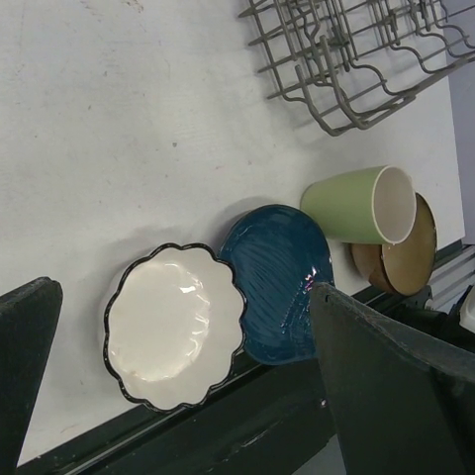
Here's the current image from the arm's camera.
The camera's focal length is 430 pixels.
(1) If I pad the canvas so the dish rack seen at (x=358, y=51) ends up centred, which side needs no padding, right or left?
Solution: Left.
(2) If the camera swivels sideways, in which direction, left or right, is the dish rack seen at (x=358, y=51) lost before it is ever centred?
Solution: Left.
